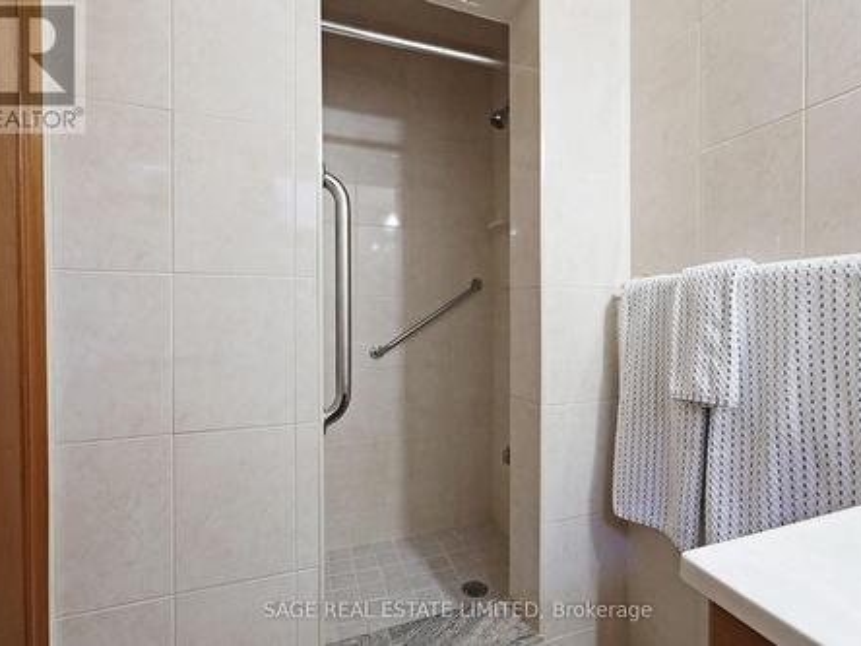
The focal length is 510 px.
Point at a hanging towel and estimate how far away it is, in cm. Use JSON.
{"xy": [801, 398], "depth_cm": 86.0}
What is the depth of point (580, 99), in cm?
122.5
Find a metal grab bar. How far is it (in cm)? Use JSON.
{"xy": [342, 301], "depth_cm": 117.4}
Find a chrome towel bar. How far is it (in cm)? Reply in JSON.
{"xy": [427, 321], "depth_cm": 186.7}
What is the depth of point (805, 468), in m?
0.85
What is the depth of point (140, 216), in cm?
91.1
